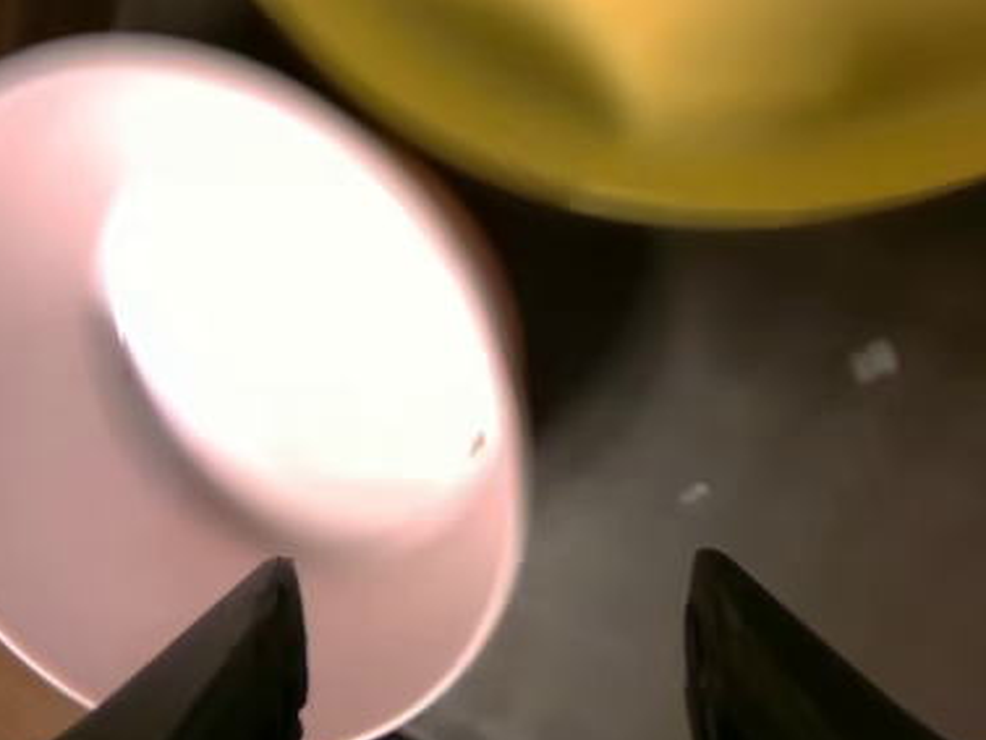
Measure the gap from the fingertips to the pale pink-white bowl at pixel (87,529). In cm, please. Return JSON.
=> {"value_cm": 11.5}
